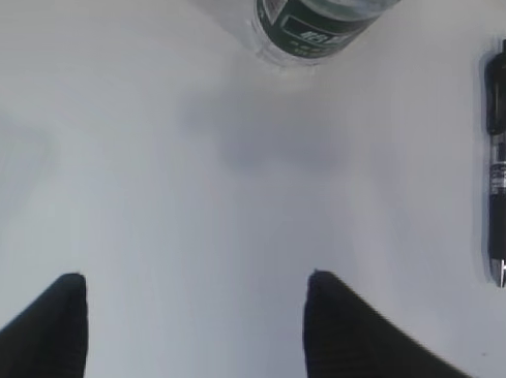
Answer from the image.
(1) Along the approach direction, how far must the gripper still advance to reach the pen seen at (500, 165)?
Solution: approx. 0.173 m
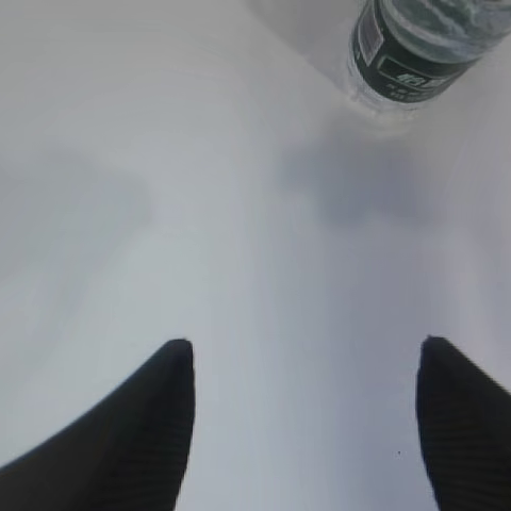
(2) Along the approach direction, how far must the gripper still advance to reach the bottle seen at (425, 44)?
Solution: approx. 0.114 m
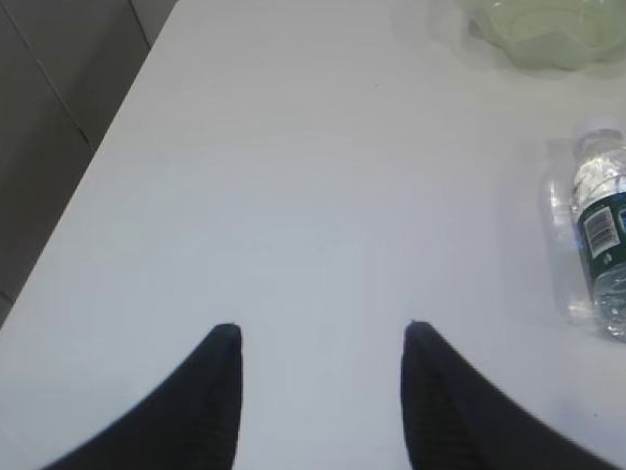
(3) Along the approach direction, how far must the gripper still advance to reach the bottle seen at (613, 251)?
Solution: approx. 0.206 m
